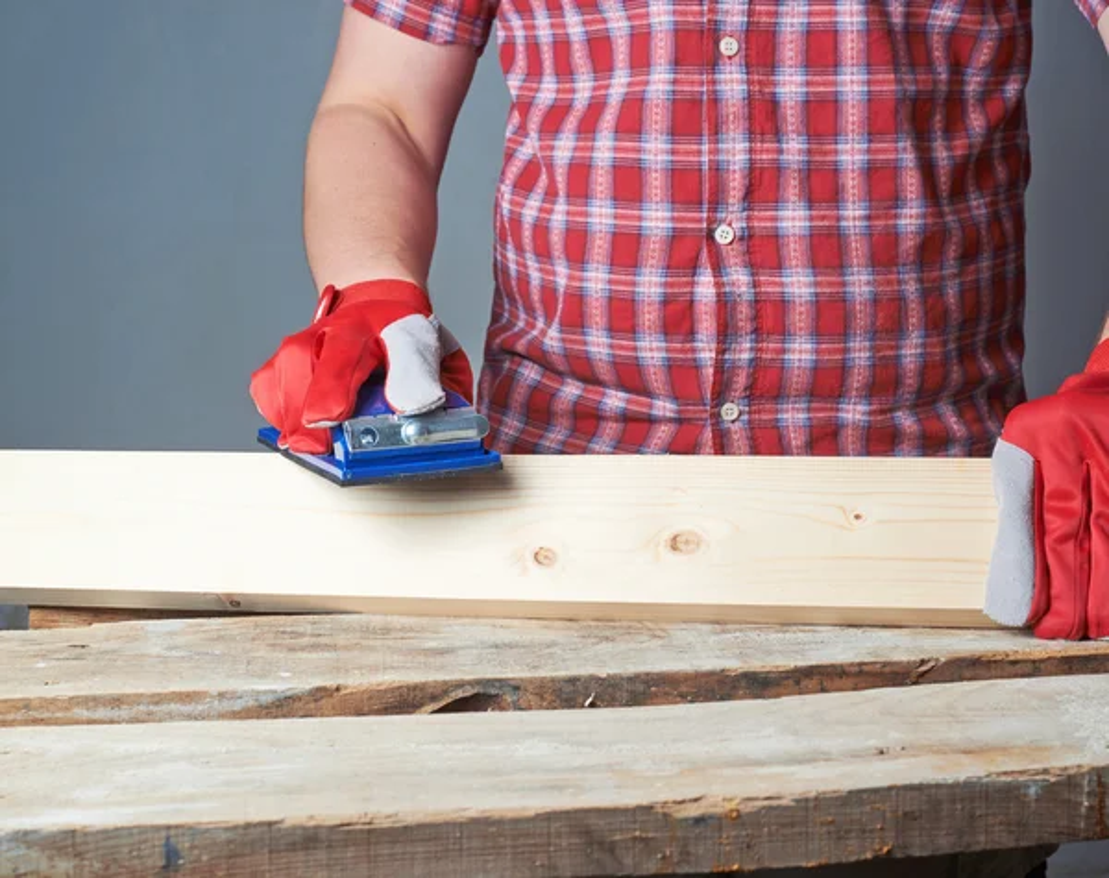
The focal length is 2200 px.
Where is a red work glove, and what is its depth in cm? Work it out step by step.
Pixel: (353, 357)
Edges: (255, 403), (444, 328)
Apparent span = √((444 − 255)² + (403 − 328)²) = 203 px
Real span ≈ 13.2 cm
Depth = focal length × real span ÷ apparent span = 2200 × 13.2 ÷ 203 = 143.1 cm
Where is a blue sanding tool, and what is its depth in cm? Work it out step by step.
Pixel: (398, 442)
Edges: (263, 444), (487, 435)
Apparent span = √((487 − 263)² + (444 − 435)²) = 224 px
Real span ≈ 14.3 cm
Depth = focal length × real span ÷ apparent span = 2200 × 14.3 ÷ 224 = 140.4 cm
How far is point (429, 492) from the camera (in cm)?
146.1
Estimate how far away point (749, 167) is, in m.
1.59
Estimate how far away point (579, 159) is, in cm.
164.4
